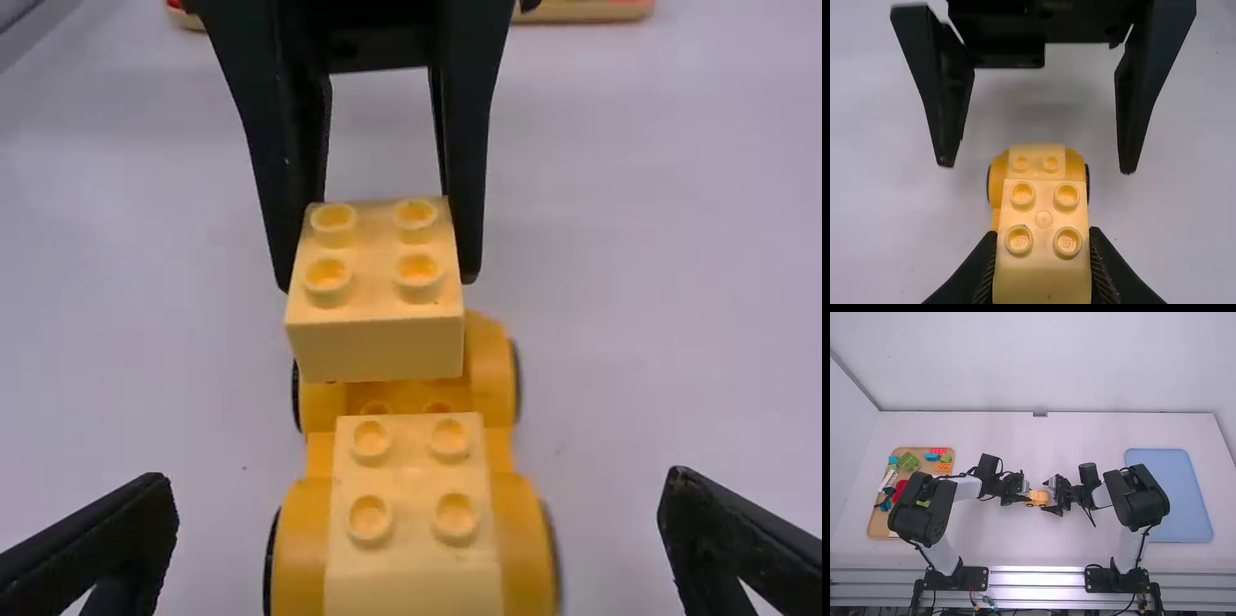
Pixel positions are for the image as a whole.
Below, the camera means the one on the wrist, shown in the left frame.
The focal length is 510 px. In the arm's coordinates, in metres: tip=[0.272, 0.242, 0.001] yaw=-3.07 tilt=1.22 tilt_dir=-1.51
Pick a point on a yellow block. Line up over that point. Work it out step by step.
Yellow block: pixel (376, 348)
Going straight down, the gripper lands at: (415, 503)
Error right in the image ≈ -0.008 m
Error up in the image ≈ 0.020 m
Image right, in the arm's axes = (cos(yaw), sin(yaw)) = (cos(-3.07), sin(-3.07)) = (-0.997, -0.072)
Image up, in the arm's axes = (-sin(yaw), cos(yaw)) = (0.072, -0.997)
Move = error right · image right + error up · image up = -0.008 · (-0.997, -0.072) + 0.020 · (0.072, -0.997) = (0.009, -0.019) m
New position = tip + move = (0.272, 0.242) + (0.009, -0.019) = (0.281, 0.223) m
Length of the move = √(0.009² + (-0.019)²) = 0.021 m
Lined up to begin with (within 0.02 m)? 0.021 ≥ 0.02, so no
